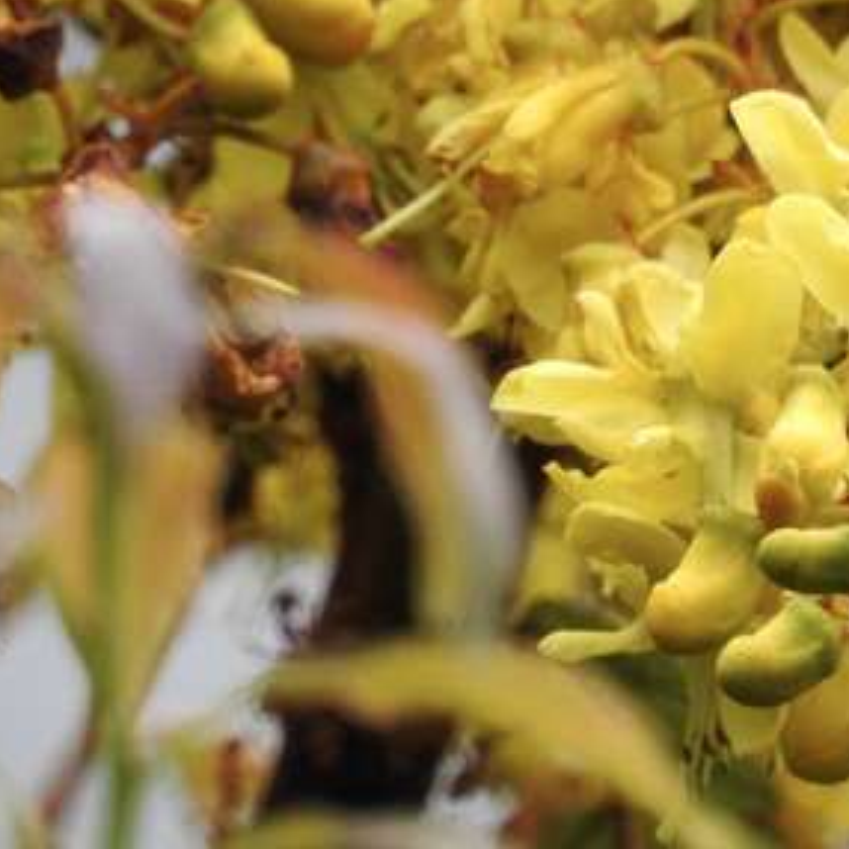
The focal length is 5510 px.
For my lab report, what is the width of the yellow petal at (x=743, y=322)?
approximately 0.9 centimeters

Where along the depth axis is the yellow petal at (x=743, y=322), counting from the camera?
approximately 50.3 centimeters

